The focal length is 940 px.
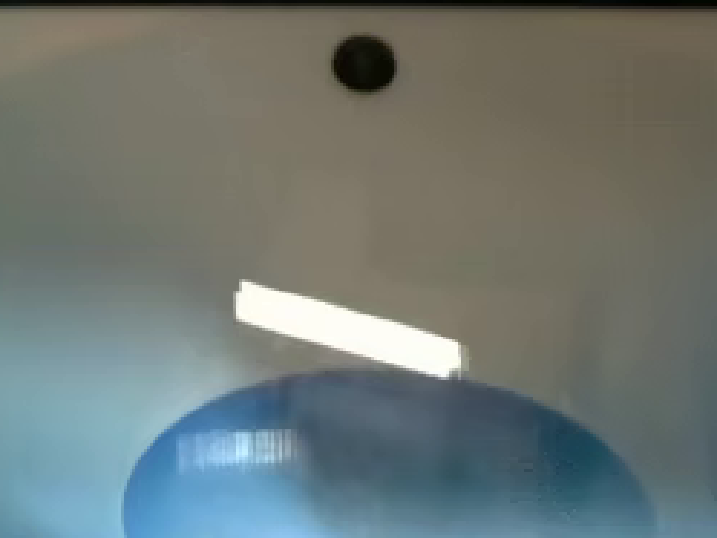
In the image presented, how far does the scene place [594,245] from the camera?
6.4 centimetres

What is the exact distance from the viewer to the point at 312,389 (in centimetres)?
7.3

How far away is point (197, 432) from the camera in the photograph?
0.249 ft

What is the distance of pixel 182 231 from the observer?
6.6 cm

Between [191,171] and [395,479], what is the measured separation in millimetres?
31

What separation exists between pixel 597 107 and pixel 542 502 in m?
0.035

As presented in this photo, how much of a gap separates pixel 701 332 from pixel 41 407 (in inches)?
2.03

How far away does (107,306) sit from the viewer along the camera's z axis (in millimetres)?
70

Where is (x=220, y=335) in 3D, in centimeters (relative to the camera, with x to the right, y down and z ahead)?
(-1.0, 0.5, 7.1)

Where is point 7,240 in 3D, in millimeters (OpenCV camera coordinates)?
(-25, -2, 68)

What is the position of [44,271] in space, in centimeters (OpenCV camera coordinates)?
(-2.3, 0.0, 6.9)

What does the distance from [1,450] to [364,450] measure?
30 millimetres

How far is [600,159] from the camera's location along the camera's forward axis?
2.37 inches

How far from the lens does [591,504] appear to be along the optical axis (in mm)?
77

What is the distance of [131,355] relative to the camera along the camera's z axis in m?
0.072

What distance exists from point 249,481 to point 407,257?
2.6 centimetres

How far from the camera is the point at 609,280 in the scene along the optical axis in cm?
6.5
